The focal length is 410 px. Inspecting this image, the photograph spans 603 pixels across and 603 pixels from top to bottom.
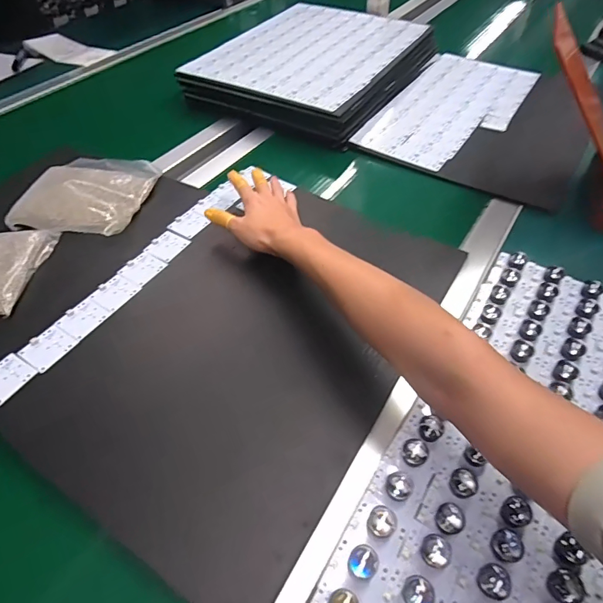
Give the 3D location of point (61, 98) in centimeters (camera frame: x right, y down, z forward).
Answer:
(-53.3, -45.0, 91.5)

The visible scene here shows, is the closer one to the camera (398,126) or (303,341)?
(303,341)

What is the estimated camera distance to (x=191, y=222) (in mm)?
592

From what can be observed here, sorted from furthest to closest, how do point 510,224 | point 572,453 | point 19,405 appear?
1. point 510,224
2. point 19,405
3. point 572,453

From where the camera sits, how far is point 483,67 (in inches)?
36.75

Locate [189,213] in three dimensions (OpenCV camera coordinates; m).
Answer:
(-0.163, -0.128, 0.602)

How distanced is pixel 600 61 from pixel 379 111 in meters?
0.560

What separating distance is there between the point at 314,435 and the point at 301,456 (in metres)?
0.028

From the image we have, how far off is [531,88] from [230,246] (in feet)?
2.374

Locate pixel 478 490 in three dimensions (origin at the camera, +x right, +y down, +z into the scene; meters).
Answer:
(0.156, 0.166, 0.363)

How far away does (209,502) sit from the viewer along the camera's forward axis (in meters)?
0.425

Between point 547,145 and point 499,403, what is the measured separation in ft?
2.001

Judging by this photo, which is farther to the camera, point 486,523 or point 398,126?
point 398,126

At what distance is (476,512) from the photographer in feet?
1.159

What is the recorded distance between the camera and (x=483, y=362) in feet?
0.976

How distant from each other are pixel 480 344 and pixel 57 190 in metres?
0.609

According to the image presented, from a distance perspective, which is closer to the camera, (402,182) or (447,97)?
(402,182)

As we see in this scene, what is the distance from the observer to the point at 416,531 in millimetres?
342

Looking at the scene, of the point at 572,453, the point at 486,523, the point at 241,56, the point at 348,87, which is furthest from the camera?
the point at 241,56

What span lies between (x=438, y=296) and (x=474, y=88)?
1.956ft

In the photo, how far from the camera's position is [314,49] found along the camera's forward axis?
86.8 centimetres

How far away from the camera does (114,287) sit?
0.510 metres

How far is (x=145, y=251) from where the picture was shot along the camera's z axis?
54.7cm
